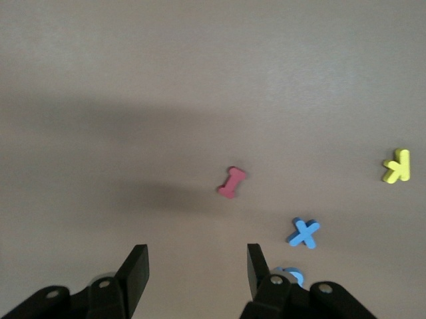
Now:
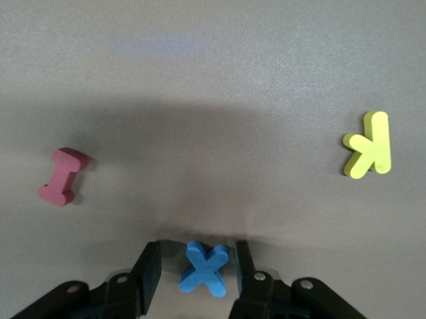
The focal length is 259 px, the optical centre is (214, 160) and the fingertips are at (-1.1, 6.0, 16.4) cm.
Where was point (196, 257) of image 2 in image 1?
[301, 225]
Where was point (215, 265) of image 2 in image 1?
[311, 230]
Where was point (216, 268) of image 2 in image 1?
[311, 232]
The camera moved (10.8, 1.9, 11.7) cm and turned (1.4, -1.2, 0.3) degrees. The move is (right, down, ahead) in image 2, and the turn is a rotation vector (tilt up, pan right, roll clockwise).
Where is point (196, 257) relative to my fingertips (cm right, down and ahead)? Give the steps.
Match in image 1: (301, 225)
Lens distortion: small
Corrected for the turn = (301, 225) rotated by (-1.4, 1.2, -0.3) degrees = (308, 232)
Parallax in x = 308 − 196 = 112 px
Pixels from centre = 308 − 214 = 94 px
Depth = (focal length × move right − pixels from centre × move ahead) ÷ parallax = (259 × 10.8 − 94 × 11.7) ÷ 112 = (2797.2 − 1099.8) ÷ 112 = 1697.4 ÷ 112 = 15.2 cm
Right of the camera = (x − centre x) × depth ÷ focal length = (196 − 214) × 15.2 ÷ 259 = -1.1 cm
Down from the camera = (y − centre y) × depth ÷ focal length = (257 − 160) × 15.2 ÷ 259 = 5.7 cm
From the fingertips = (right, down, depth) − fingertips = (-1.1, 5.7, 15.2) − (-1.1, 6.0, 16.4) = (0.0, -0.3, -1.2) cm
Would closing now pinch that exact spot? yes
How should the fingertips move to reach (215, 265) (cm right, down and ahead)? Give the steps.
Match in image 1: (311, 230)
Lens distortion: small
Corrected for the turn = (311, 230) rotated by (-1.4, 1.2, -0.3) degrees = (318, 237)
Parallax in x = 318 − 215 = 103 px
Pixels from centre = 318 − 214 = 104 px
Depth = (focal length × move right − pixels from centre × move ahead) ÷ parallax = (259 × 10.8 − 104 × 11.7) ÷ 103 = (2797.2 − 1216.8) ÷ 103 = 1580.4 ÷ 103 = 15.3 cm
Right of the camera = (x − centre x) × depth ÷ focal length = (215 − 214) × 15.3 ÷ 259 = 0.1 cm
Down from the camera = (y − centre y) × depth ÷ focal length = (265 − 160) × 15.3 ÷ 259 = 6.2 cm
From the fingertips = (right, down, depth) − fingertips = (0.1, 6.2, 15.3) − (-1.1, 6.0, 16.4) = (1.2, 0.2, -1.1) cm
Would closing now pinch that exact spot? yes
